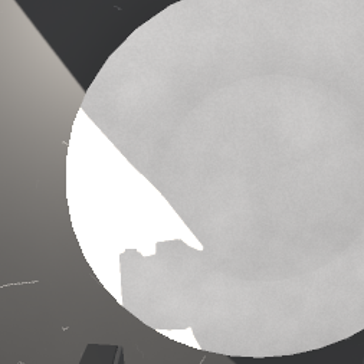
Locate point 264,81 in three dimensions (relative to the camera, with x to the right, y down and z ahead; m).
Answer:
(0.028, -0.035, 0.157)

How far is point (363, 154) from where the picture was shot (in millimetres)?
165

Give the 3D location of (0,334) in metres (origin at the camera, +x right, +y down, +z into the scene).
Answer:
(-0.089, 0.075, 0.211)

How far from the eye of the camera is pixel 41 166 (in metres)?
0.177

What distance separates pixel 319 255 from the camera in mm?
182

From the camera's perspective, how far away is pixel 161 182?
173mm

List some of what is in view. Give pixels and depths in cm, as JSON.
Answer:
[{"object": "plate", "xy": [266, 167], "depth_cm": 16.9}]

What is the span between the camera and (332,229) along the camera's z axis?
17.7 centimetres

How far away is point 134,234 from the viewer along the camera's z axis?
0.573 ft

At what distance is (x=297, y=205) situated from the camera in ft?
0.571

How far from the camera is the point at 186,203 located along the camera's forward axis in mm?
176
